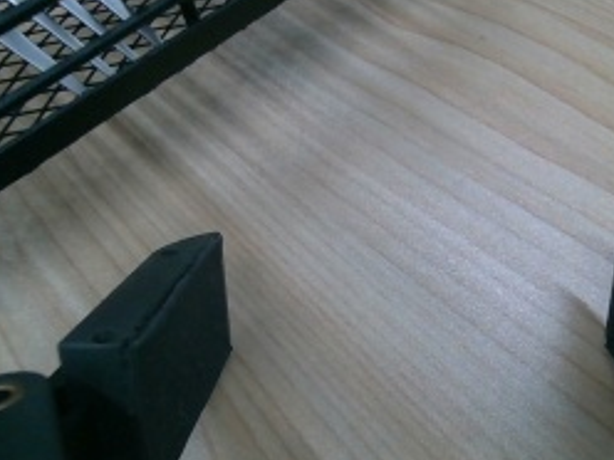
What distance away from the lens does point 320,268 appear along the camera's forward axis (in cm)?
13.1

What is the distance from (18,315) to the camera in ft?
0.452

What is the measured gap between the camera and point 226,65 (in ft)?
0.554

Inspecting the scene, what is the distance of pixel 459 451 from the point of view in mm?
107

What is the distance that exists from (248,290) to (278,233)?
0.053 ft

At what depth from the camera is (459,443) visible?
4.22 inches

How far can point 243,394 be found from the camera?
0.393 ft

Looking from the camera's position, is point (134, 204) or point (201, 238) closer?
point (201, 238)

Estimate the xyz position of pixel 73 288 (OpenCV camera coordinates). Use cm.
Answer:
(-5.6, 1.4, 13.9)

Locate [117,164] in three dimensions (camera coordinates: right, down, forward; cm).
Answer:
(-5.2, -1.8, 15.6)

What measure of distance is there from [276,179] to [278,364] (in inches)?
1.96

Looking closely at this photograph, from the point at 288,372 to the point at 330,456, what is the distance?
20 mm

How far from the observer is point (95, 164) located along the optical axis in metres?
0.157

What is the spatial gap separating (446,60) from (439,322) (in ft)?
0.269

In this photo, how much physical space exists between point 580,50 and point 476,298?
86 mm

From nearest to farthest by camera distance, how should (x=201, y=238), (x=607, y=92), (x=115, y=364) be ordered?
(x=115, y=364)
(x=201, y=238)
(x=607, y=92)

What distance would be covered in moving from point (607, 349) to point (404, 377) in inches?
1.64

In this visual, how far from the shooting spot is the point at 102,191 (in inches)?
6.01

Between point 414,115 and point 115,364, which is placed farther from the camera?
point 414,115

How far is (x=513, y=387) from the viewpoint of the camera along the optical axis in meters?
0.111

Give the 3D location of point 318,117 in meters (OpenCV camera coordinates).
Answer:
(0.004, -0.032, 0.154)

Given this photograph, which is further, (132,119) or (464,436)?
(132,119)

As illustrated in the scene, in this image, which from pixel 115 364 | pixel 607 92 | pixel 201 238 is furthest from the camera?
pixel 607 92
